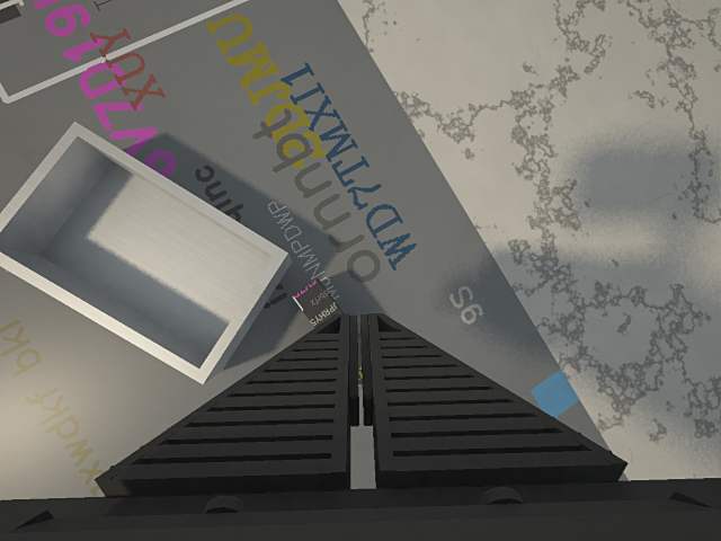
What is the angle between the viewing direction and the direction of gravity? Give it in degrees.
9 deg

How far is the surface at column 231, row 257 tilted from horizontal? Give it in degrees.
0 deg

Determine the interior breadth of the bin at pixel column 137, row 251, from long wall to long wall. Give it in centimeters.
5.6 cm

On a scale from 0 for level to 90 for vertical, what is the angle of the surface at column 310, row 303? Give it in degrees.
0 deg

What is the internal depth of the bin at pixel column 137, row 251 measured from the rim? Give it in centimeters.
2.7 cm

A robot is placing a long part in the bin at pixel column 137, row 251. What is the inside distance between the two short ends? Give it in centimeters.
9.7 cm

